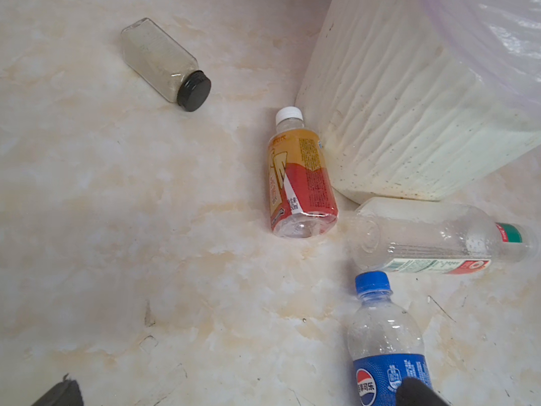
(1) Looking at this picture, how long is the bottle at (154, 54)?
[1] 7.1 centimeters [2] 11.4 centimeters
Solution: 2
